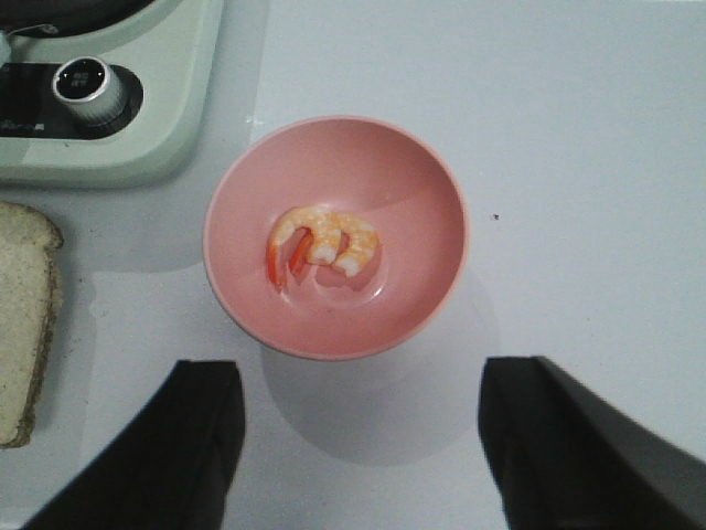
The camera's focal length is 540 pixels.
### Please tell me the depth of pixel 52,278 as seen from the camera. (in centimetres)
Close to 30.7 centimetres.

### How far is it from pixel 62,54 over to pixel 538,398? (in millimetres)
About 340 millimetres, straight-line.

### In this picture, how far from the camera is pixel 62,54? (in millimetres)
Approximately 327 millimetres.

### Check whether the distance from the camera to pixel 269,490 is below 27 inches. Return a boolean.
true

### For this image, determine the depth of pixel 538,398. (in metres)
The depth is 0.097 metres.

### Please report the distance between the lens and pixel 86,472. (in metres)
0.079 metres or so.

